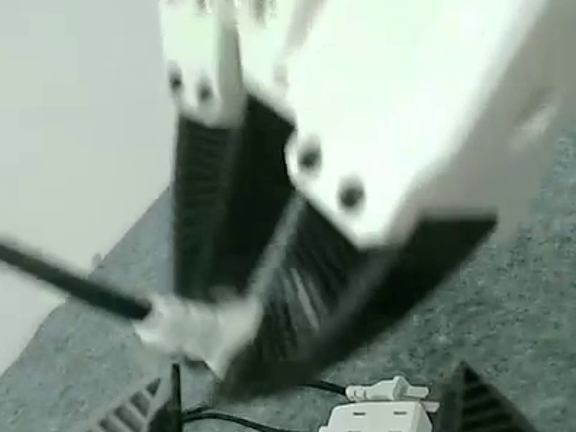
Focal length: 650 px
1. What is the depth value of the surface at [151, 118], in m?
About 0.695 metres.
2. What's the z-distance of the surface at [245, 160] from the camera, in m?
About 0.128 metres.
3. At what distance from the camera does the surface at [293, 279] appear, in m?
About 0.112 metres.
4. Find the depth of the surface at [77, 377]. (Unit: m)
About 0.481 metres.
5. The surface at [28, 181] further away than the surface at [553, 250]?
Yes.
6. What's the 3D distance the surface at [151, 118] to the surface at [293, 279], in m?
About 0.611 metres.
